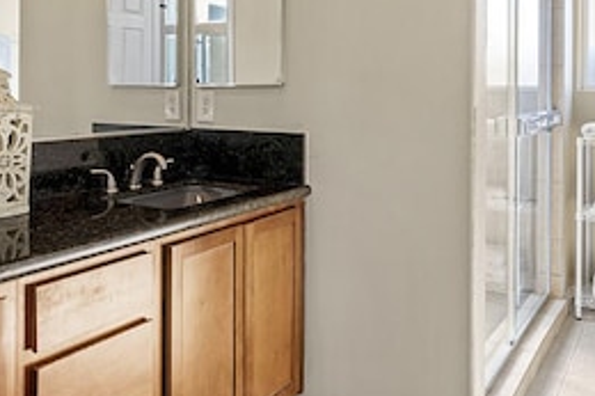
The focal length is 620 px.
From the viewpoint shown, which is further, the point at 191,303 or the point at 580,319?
the point at 580,319

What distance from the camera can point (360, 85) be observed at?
6.89 feet

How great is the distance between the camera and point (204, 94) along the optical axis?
2.47 metres

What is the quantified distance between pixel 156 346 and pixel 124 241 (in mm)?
353

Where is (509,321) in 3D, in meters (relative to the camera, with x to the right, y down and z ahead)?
(0.93, 0.52, 2.86)

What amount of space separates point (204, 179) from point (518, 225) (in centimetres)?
150

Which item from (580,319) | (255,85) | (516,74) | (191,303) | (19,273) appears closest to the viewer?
(19,273)

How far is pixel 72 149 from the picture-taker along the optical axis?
7.04 ft

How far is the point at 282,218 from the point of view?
7.12 ft

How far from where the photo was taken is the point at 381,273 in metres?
2.17

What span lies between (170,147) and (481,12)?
1275mm

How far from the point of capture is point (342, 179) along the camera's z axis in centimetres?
220

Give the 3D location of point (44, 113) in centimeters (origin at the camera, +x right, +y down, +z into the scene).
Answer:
(-82, -29, 203)

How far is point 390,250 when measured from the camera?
2.14 meters

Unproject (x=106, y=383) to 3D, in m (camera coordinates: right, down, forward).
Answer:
(-0.46, 0.43, 1.61)

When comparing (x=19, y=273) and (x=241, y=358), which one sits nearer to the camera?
(x=19, y=273)

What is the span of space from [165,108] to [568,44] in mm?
2278

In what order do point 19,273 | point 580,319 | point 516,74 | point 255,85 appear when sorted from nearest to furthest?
point 19,273
point 255,85
point 516,74
point 580,319

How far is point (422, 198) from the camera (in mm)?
2057

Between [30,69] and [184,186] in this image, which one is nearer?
[30,69]

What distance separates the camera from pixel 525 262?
321cm

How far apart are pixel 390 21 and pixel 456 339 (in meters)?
1.04

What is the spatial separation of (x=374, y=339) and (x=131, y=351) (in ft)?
2.89
